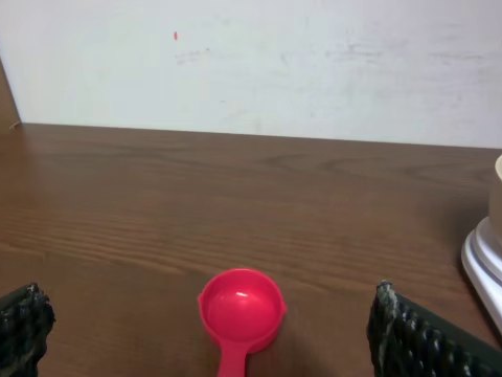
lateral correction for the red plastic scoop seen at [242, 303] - right
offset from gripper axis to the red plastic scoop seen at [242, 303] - right by 0.02 m, down by 0.14 m
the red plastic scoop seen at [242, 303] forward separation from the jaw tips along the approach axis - 0.14 m
